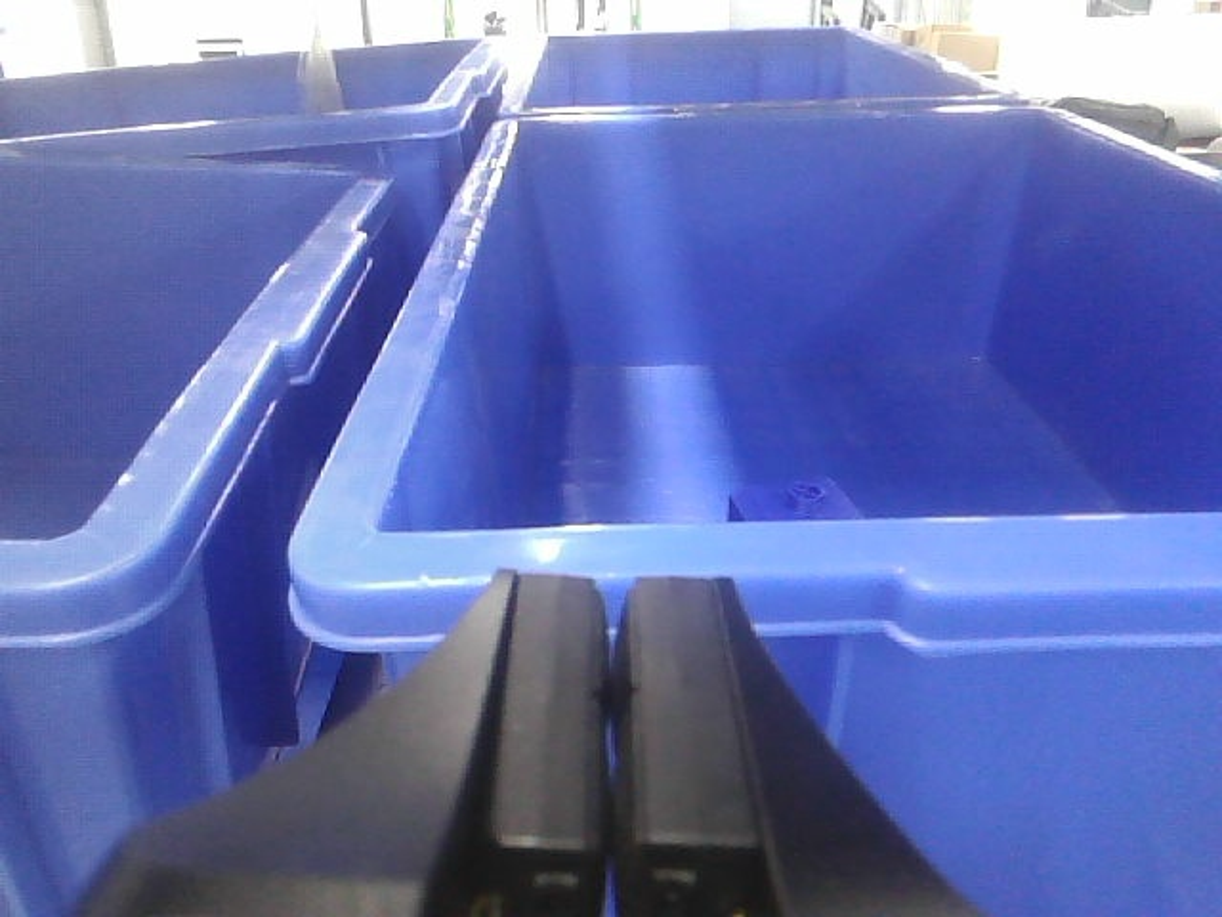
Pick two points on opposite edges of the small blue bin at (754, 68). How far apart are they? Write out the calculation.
Physical size ≈ 34.3 cm
Edge pixels: (519, 75), (950, 63)
Size in pixels = √((950 − 519)² + (75 − 63)²) = 431 px
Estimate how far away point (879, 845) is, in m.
0.07
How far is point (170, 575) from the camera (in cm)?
20.4
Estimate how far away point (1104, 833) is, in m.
0.21
